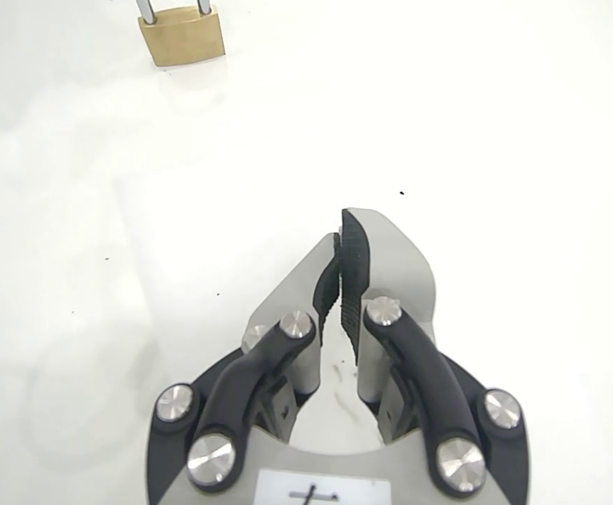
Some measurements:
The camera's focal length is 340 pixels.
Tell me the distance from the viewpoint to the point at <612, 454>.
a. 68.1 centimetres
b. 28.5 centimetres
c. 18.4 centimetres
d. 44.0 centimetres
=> c
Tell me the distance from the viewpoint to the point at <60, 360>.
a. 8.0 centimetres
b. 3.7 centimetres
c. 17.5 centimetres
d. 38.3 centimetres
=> c
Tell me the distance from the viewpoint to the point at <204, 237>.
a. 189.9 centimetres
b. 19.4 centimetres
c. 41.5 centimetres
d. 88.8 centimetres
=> b
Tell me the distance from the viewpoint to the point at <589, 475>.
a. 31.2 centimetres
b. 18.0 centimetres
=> b
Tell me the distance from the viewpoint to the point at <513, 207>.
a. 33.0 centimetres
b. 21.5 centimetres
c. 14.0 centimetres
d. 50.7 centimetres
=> b
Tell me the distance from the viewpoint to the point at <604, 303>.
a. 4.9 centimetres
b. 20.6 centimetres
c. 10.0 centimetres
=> b
